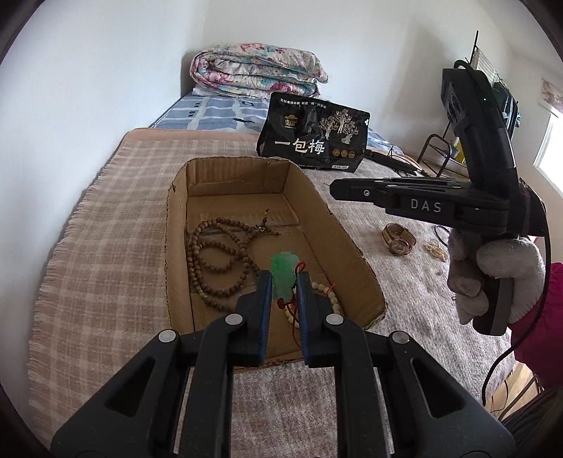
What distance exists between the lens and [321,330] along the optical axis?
0.075 m

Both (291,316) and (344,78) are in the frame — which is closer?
(291,316)

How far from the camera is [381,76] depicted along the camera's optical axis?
141.6 cm

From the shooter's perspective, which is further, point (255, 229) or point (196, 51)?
point (196, 51)

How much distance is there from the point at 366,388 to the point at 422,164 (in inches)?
93.11

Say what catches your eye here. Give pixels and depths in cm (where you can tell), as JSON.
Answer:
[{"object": "cardboard box", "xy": [352, 248], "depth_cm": 21.2}, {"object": "green jade pendant", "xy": [283, 272], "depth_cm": 12.3}, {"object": "white bead bracelet", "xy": [334, 299]}, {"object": "brown bead necklace", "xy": [214, 260]}, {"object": "folded quilt", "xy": [257, 70], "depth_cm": 91.7}, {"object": "black snack bag", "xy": [313, 135], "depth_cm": 41.4}]

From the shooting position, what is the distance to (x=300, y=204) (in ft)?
1.001

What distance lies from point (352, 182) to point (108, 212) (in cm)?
32.6

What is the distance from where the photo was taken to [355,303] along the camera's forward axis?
20.1 cm

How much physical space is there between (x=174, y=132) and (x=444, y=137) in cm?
212.5

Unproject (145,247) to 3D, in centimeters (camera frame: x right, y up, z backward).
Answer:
(-16.6, -3.1, -22.4)

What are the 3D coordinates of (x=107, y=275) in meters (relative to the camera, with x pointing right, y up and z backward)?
(-0.199, -0.060, -0.182)

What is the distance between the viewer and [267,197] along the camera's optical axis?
0.341m

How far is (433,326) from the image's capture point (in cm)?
21.6

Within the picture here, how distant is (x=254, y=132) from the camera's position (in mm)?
580

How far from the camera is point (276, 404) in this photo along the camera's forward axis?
0.457 ft

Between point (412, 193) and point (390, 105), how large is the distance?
2.075m
